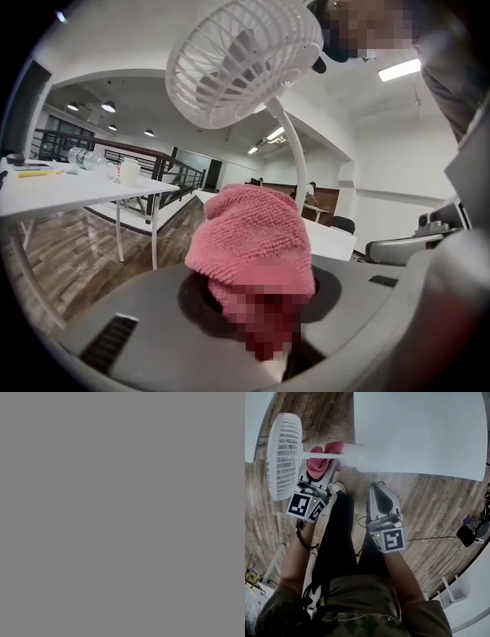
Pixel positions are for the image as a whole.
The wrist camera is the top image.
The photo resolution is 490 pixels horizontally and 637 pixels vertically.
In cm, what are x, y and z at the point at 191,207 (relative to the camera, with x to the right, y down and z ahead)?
(-160.7, 41.2, 265.5)

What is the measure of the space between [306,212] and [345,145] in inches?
85.95

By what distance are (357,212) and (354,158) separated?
49.08 inches

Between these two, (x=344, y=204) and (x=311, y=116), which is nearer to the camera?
(x=311, y=116)

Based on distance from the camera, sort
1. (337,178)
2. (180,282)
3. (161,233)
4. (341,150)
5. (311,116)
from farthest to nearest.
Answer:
(337,178)
(341,150)
(311,116)
(161,233)
(180,282)

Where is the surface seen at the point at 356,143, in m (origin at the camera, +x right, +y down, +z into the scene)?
(2.516, -1.174, 2.185)

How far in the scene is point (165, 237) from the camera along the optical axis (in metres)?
1.117

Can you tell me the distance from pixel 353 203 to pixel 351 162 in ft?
3.101

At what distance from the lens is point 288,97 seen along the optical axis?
1496mm

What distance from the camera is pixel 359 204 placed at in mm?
2069

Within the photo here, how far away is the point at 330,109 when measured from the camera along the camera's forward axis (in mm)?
1832

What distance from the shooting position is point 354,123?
210.5 centimetres

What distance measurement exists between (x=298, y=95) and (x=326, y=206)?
109.14 inches

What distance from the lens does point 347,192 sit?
231.7 centimetres

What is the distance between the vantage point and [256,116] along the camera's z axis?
144.41 inches

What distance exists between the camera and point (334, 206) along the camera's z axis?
268.6 cm

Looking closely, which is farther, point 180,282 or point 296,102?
point 296,102
